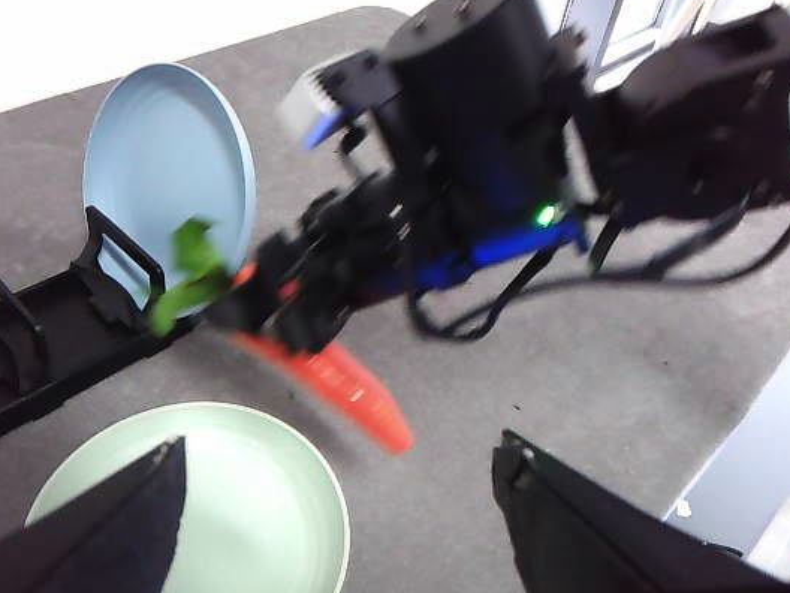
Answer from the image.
Operator: Point to the carrot, then give the depth in inches. Return JSON.
Robot: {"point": [341, 390], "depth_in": 18.5}
